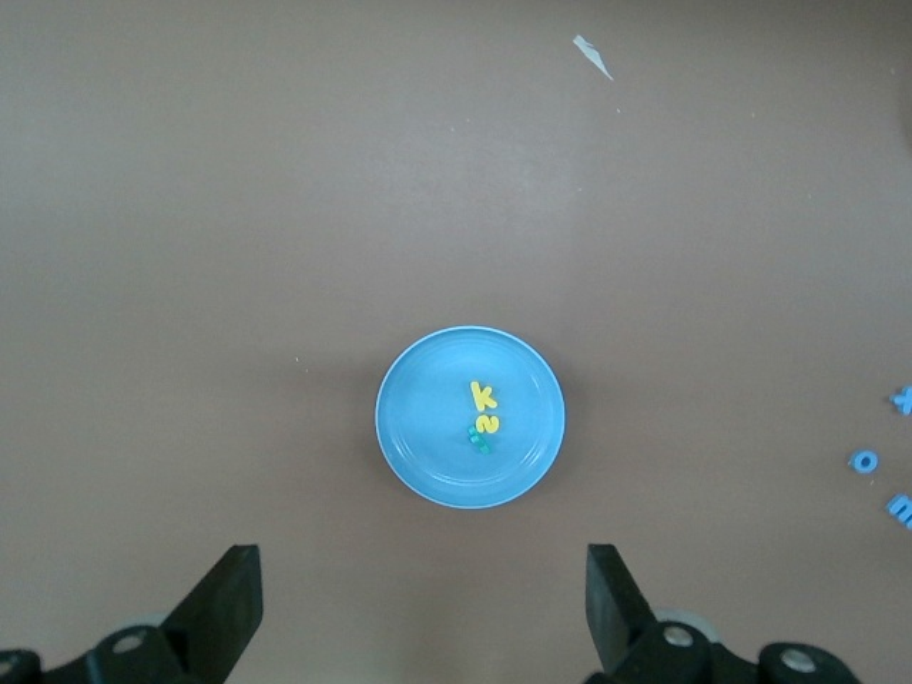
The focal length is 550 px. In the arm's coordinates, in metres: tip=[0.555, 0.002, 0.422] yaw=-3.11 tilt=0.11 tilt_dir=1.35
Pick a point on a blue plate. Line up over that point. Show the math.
Blue plate: pixel (428, 463)
Spot straight below the gripper: (460, 333)
Error right in the image ~ -0.039 m
Error up in the image ~ -0.144 m
Image right, in the arm's axes = (cos(yaw), sin(yaw)) = (cos(-3.11), sin(-3.11)) = (-1.000, -0.032)
Image up, in the arm's axes = (-sin(yaw), cos(yaw)) = (0.032, -1.000)
Move = error right * image right + error up * image up = -0.039 * (-1.000, -0.032) + (-0.144) * (0.032, -1.000) = (0.034, 0.145) m
Goal = tip + move = (0.555, 0.002) + (0.034, 0.145) = (0.589, 0.147) m
Length of the move = sqrt(0.034**2 + 0.145**2) = 0.149 m
Lined up before the move (within 0.02 m)? 0.149 >= 0.02, so no
